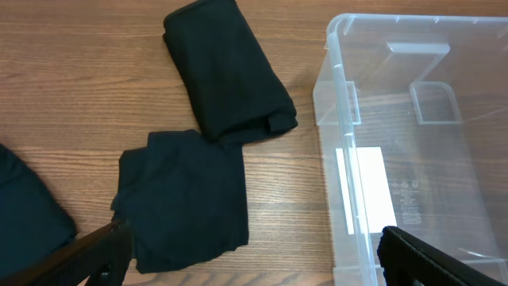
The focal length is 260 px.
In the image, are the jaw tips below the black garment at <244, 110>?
yes
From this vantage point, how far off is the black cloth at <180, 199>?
around 32.0 cm
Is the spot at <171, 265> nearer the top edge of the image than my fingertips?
no
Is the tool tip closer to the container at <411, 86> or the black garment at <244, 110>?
the black garment
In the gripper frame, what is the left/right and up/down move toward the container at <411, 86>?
right: 26.2 cm, down: 3.2 cm
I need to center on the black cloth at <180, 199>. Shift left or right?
left
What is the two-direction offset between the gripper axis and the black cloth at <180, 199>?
left: 9.2 cm, down: 13.1 cm
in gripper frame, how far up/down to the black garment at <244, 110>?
down: 3.7 cm
